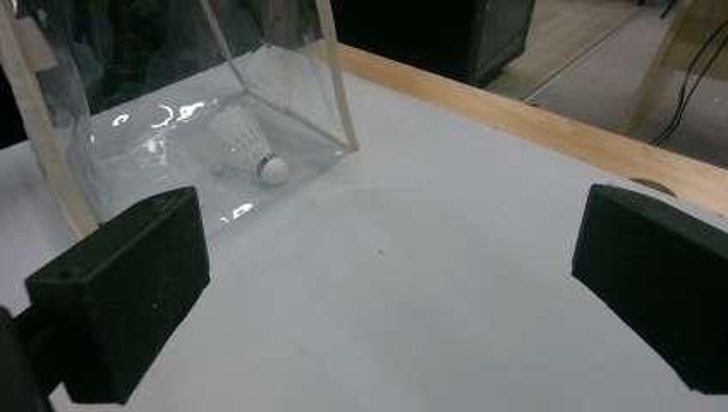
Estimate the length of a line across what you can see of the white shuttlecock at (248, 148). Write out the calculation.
Actual size ~ 5.2 cm
Endpoints: (227, 163), (265, 137)
Size in pixels = sqrt((265 - 227)**2 + (163 - 137)**2) = 46 px
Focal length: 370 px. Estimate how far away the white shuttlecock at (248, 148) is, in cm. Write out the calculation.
Depth = focal length * actual size / size in pixels = 370 * 5.2 / 46 = 41.8 cm
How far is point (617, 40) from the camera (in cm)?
206.9
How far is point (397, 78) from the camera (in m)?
0.535
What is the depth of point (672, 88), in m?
1.637
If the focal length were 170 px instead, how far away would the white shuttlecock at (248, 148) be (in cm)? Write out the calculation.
Depth = focal length * actual size / size in pixels = 170 * 5.2 / 46 = 19.2 cm
